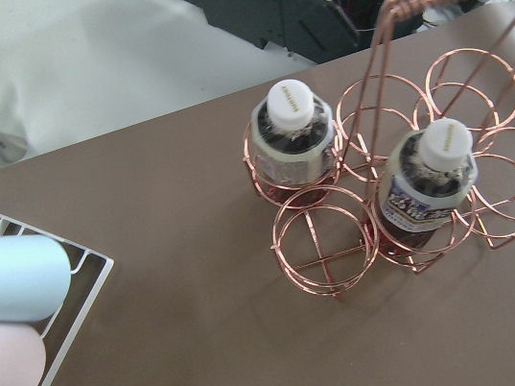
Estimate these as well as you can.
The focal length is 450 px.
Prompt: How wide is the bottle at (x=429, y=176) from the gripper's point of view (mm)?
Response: 59 mm.

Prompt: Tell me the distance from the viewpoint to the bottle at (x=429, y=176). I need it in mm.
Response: 298 mm.

